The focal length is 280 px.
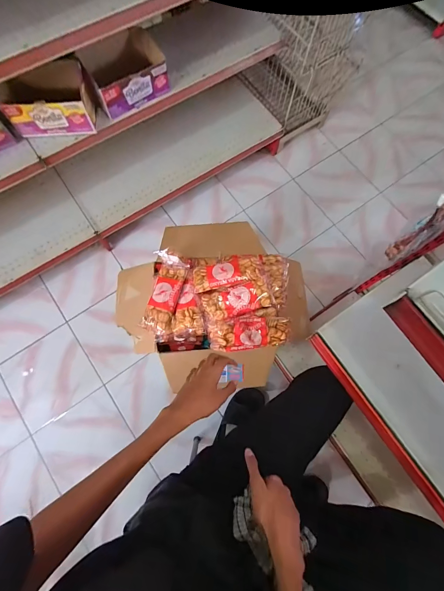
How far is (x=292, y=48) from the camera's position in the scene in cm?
100.1

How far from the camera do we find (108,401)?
1055mm

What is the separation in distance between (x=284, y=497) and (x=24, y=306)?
3.679 ft

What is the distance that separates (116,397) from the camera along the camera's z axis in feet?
3.469

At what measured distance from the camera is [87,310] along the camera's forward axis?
3.770 ft

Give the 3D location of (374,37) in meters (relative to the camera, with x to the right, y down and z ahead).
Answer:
(0.821, -1.394, 1.516)

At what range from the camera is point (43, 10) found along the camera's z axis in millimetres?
876

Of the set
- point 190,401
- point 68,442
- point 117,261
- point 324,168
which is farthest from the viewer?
point 324,168

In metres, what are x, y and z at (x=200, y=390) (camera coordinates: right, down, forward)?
(-0.041, 0.178, 0.527)

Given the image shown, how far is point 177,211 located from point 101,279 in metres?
0.446

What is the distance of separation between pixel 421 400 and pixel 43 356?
1.220 metres

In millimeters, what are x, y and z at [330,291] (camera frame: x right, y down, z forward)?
(435, -17, 1127)

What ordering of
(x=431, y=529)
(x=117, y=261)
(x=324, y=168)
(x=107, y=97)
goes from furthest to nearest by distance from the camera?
(x=324, y=168)
(x=117, y=261)
(x=107, y=97)
(x=431, y=529)

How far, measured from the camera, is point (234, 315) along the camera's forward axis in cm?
72.2

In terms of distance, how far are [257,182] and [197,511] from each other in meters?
1.230

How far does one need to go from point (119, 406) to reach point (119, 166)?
908 millimetres

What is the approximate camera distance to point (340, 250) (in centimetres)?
127.3

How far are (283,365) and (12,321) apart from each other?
1.061 metres

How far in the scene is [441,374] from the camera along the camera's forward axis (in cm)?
35.2

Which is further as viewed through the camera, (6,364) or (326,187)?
(326,187)

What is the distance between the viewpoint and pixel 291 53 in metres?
1.015

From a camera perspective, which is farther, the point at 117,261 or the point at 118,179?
the point at 117,261

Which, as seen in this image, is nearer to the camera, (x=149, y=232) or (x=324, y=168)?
(x=149, y=232)
